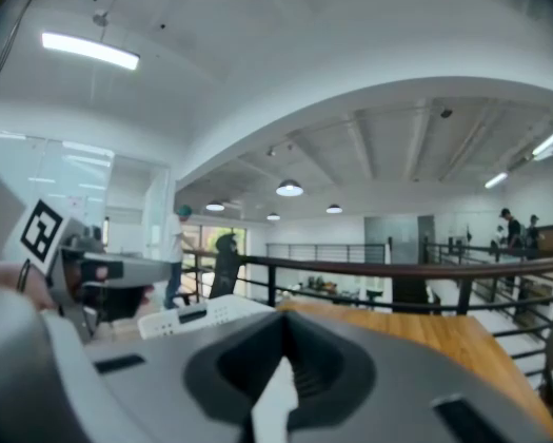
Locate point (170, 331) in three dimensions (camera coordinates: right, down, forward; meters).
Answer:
(-0.235, 0.234, 0.261)

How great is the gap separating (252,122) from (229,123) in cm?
52.2

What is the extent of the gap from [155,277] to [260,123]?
1.58m

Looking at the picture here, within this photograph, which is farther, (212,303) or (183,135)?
(183,135)

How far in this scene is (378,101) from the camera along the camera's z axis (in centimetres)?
89.9

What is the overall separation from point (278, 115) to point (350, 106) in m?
0.60

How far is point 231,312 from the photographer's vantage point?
39.6 cm

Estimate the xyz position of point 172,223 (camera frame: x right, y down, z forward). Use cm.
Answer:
(-164.6, 0.6, 225.8)

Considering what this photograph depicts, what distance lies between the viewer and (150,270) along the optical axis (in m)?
0.14

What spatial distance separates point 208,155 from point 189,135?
137.0cm

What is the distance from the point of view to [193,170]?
2.18m

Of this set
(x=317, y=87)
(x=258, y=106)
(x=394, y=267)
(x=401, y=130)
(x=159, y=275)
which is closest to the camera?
(x=159, y=275)

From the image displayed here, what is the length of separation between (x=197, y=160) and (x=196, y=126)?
112.0 cm

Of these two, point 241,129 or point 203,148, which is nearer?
point 241,129

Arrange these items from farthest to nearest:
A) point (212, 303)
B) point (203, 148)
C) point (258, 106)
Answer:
point (203, 148), point (258, 106), point (212, 303)

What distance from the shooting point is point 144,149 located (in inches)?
82.74

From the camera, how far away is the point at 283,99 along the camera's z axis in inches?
49.98

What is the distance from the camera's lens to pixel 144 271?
0.14 m

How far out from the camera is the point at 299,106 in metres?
1.13

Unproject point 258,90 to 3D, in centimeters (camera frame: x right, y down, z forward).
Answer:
(-22.1, -154.6, 158.1)

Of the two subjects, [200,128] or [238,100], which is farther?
[200,128]

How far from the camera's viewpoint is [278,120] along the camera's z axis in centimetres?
126.5

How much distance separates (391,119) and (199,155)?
386.1 cm
